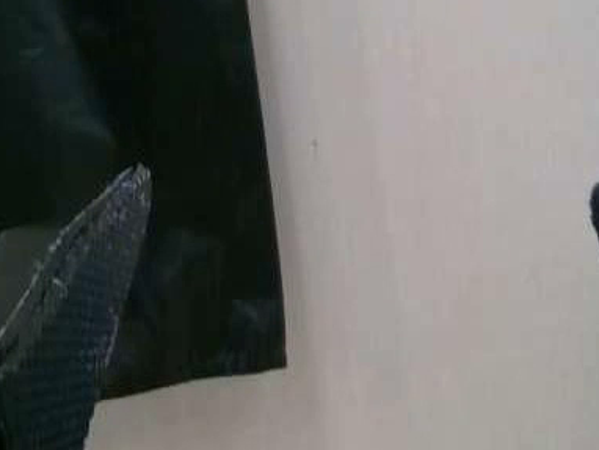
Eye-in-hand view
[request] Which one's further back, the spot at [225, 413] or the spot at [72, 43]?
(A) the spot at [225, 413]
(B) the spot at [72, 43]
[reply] (A)
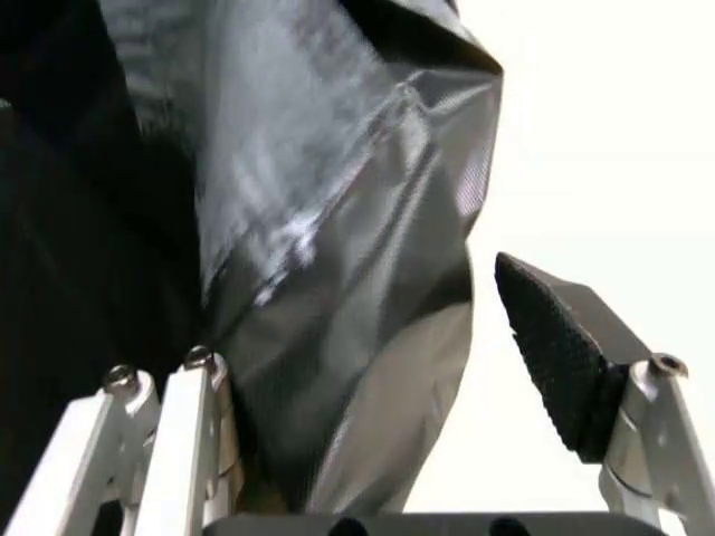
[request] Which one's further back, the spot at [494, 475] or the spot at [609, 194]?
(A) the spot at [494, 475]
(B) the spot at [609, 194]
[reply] (A)
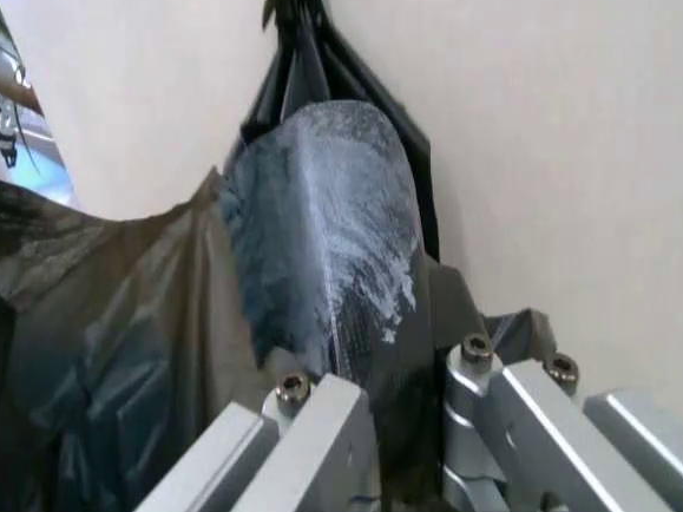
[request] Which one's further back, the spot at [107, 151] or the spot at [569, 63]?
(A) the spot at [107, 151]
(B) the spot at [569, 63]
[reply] (A)
